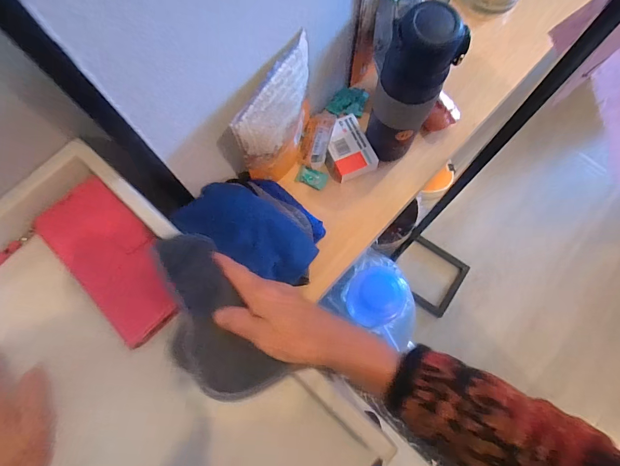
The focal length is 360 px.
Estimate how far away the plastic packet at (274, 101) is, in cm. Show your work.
Edge pixels: (304, 29), (252, 177)
Actual size: about 19.6 cm
Size in the image = sqrt((304 - 252)^2 + (177 - 29)^2) = 157 px
Depth = focal length * actual size / size in the image = 360 * 19.6 / 157 = 44.9 cm
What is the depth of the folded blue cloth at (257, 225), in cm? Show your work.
Edge pixels: (178, 209), (308, 282)
Actual size: about 19.2 cm
Size in the image = sqrt((308 - 178)^2 + (282 - 209)^2) = 149 px
Depth = focal length * actual size / size in the image = 360 * 19.2 / 149 = 46.4 cm
